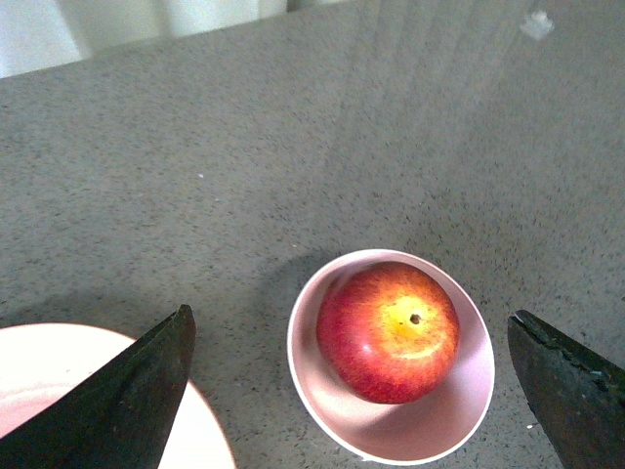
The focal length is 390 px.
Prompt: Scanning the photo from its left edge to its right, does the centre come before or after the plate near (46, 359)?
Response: After.

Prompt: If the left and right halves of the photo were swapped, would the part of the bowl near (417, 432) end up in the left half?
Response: Yes.

